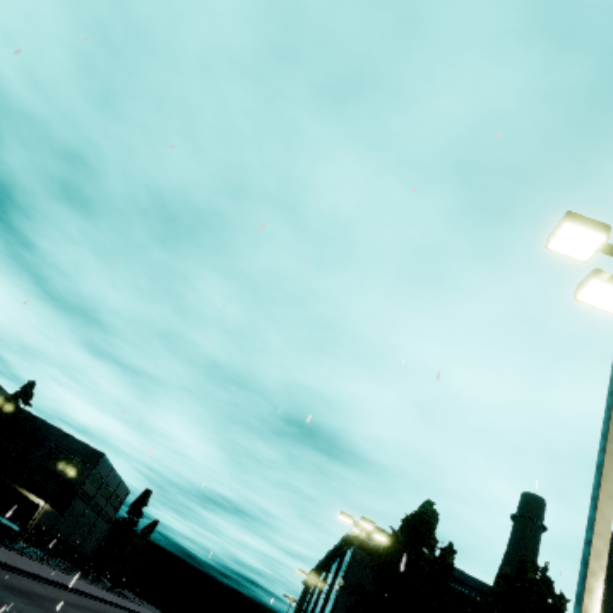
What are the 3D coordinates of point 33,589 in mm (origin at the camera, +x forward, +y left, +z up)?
(31726, 16324, -16691)

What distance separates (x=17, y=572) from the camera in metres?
34.7

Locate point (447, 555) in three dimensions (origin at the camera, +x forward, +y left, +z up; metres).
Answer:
(34.89, -8.28, -15.00)

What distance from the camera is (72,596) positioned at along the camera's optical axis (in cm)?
4267

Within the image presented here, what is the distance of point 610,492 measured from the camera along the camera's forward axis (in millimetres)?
6724

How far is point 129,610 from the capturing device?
6902 cm

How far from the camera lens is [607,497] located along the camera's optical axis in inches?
263

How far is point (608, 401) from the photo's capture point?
745 cm

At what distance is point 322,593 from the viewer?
63687 millimetres

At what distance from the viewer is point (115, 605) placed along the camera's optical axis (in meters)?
62.2

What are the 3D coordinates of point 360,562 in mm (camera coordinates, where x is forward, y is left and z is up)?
(47718, -4171, -21395)

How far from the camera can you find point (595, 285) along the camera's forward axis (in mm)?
9322
